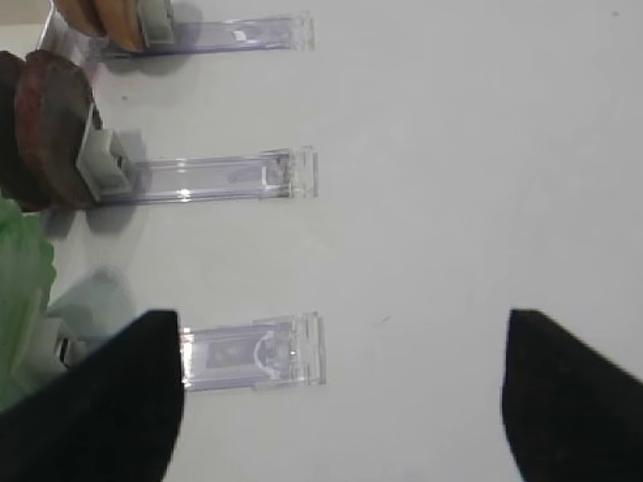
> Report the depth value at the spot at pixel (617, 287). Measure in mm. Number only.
348
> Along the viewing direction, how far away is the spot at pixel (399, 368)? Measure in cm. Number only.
32.1
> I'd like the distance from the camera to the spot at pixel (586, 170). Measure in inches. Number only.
15.6
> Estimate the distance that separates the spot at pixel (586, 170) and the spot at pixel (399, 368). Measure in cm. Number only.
18.5
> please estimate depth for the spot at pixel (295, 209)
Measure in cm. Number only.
38.3
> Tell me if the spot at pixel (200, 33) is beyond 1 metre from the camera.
no
